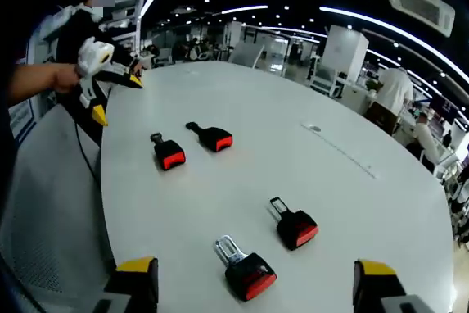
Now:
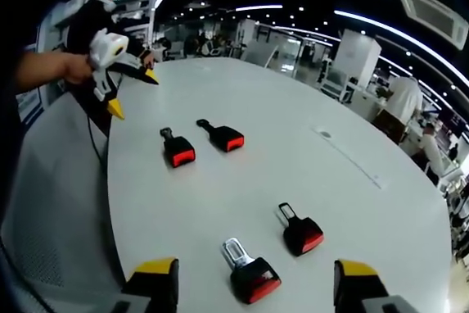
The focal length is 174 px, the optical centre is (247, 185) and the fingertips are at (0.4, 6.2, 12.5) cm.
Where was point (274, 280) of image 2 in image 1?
[269, 275]
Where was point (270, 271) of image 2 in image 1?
[265, 266]
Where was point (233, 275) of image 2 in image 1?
[228, 272]
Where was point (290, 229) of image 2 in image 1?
[282, 223]
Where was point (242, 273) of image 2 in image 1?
[236, 269]
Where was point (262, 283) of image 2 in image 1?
[257, 279]
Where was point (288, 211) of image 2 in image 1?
[280, 206]
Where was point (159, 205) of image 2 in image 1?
[151, 208]
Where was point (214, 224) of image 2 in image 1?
[205, 223]
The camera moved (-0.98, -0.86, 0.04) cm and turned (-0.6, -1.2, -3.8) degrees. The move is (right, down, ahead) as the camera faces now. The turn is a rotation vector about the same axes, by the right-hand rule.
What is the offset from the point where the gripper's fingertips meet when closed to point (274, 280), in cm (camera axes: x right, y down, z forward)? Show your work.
In image 1: (269, 275)
Lens distortion: too large to triangulate
Depth by eye: about 18.0 cm
Right of the camera: about 3.1 cm
Down from the camera: about 11.1 cm
Offset = (right, down, depth) - fingertips = (3.1, 11.1, 18.0) - (0.4, 6.2, 12.5) = (2.7, 4.9, 5.5) cm
Between the fingers? no
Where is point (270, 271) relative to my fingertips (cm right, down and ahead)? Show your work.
In image 1: (265, 266)
Lens distortion: small
Without the rotation = (265, 266) rotated by (0.6, 1.2, 3.8) degrees = (263, 265)
Parallax in x = 263 - 270 = -7 px, too small to triangulate
Depth by eye: about 18.6 cm
Right of the camera: about 2.7 cm
Down from the camera: about 10.1 cm
Offset = (right, down, depth) - fingertips = (2.7, 10.1, 18.6) - (0.4, 6.2, 12.5) = (2.3, 3.9, 6.1) cm
Between the fingers? no
